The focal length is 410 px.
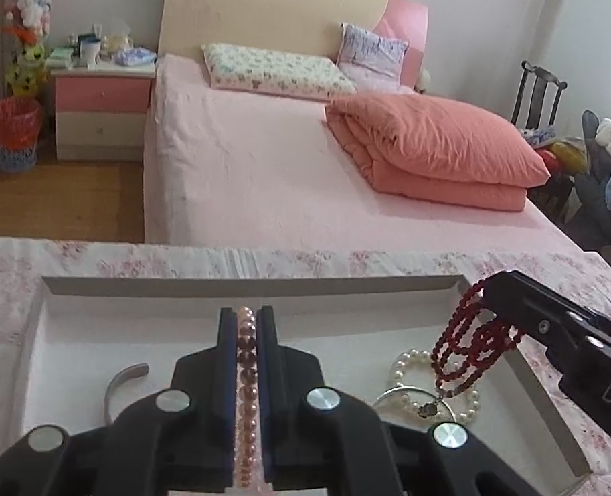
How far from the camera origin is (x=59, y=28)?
1.53m

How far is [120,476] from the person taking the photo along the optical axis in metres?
0.06

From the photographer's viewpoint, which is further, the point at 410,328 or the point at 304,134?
the point at 304,134

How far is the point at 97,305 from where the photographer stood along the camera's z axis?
0.758ft

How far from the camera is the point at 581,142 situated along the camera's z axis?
75.38 inches

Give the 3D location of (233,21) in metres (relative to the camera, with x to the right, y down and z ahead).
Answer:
(-0.323, -1.108, 1.772)

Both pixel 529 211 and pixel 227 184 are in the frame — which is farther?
pixel 529 211

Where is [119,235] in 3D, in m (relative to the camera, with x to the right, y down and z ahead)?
(-0.669, -0.038, 1.380)

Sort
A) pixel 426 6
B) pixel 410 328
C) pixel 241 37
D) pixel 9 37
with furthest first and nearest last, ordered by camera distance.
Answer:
1. pixel 426 6
2. pixel 241 37
3. pixel 9 37
4. pixel 410 328

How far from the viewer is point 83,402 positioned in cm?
19.2

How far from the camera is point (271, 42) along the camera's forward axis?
1899 millimetres

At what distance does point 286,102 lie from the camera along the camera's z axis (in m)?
1.62

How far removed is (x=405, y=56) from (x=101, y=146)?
1723 mm

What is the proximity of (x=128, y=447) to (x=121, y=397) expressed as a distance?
16.4 centimetres

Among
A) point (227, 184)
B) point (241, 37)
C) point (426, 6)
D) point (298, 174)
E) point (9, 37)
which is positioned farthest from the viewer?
point (426, 6)

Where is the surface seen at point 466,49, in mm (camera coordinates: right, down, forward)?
(1124, -1288, 2387)

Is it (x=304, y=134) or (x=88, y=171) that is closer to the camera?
(x=304, y=134)

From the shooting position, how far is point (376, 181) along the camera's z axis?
1.20 m

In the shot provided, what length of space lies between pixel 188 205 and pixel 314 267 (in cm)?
63.3

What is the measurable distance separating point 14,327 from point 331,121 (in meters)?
1.42

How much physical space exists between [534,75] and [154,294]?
9.039 ft

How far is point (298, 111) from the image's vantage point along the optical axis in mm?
1560

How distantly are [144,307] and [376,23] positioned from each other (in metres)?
2.23
